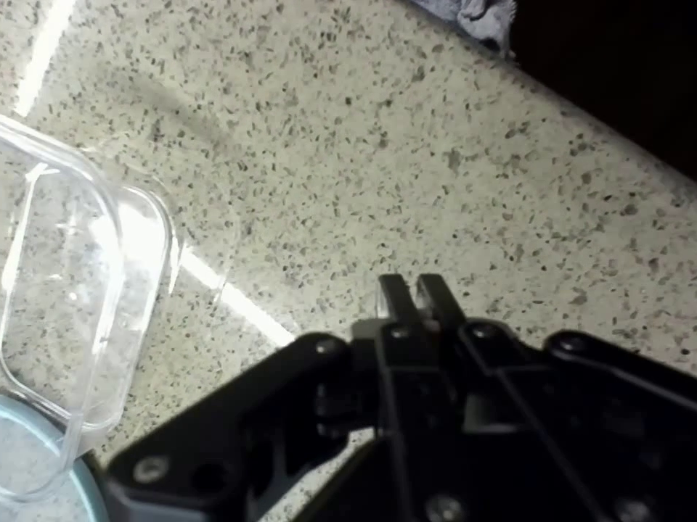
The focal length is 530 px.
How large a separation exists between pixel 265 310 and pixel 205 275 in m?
0.039

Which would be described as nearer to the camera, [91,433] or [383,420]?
[383,420]

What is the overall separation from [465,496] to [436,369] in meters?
0.039

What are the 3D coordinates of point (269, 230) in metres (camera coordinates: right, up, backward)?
(-0.041, 0.016, -0.273)

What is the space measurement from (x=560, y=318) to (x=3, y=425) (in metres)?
0.344

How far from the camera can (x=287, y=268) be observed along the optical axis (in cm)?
27.4

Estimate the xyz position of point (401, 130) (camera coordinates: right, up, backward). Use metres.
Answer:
(0.024, 0.061, -0.249)

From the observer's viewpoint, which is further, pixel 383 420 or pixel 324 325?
pixel 324 325

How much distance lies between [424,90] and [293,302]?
122 millimetres

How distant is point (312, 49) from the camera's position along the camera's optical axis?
252 millimetres

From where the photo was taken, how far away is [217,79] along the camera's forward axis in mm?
267

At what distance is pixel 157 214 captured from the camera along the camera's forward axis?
0.286 meters

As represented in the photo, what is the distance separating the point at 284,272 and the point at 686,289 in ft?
0.591

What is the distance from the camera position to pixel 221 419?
0.096 meters

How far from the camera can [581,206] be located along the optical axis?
0.236 meters

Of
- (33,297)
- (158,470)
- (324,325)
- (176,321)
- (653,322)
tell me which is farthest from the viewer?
(33,297)

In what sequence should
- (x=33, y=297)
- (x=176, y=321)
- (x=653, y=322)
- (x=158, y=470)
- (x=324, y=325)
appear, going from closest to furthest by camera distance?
(x=158, y=470) < (x=653, y=322) < (x=324, y=325) < (x=176, y=321) < (x=33, y=297)

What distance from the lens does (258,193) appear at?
10.67 inches

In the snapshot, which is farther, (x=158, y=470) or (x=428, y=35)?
(x=428, y=35)

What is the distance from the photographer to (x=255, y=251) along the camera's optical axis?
27.7cm

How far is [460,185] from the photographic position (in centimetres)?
24.7

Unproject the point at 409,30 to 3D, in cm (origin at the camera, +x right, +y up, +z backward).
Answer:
(2.7, 10.3, -24.1)

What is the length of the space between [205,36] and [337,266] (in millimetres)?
133
